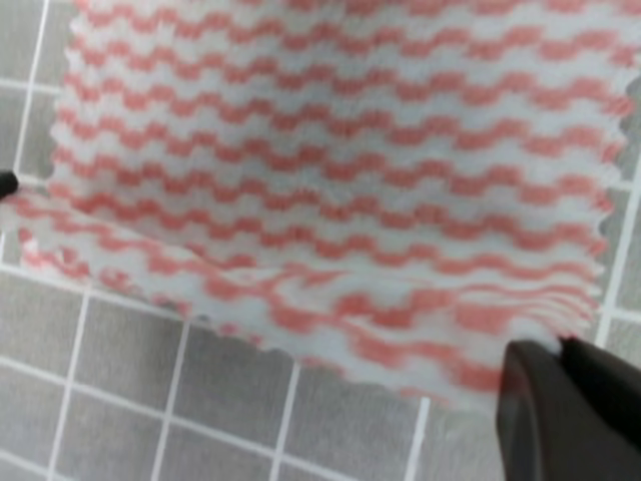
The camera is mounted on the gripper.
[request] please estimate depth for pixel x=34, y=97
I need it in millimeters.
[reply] It's about 264 millimeters away.
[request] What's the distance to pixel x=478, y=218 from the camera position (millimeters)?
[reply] Around 170 millimeters.
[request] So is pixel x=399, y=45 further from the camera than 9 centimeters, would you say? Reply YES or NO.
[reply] YES
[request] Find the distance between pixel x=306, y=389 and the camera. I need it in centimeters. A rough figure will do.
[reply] Estimated at 23 centimeters.
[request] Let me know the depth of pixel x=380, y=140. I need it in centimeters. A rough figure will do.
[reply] I'd estimate 18 centimeters.
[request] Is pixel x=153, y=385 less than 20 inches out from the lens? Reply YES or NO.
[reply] YES
